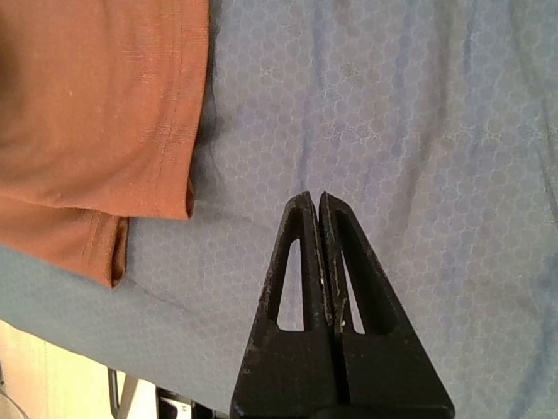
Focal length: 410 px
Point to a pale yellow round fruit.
Not found
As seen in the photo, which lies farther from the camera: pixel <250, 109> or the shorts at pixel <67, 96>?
The shorts at pixel <67, 96>
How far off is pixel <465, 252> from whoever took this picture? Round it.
19 centimetres
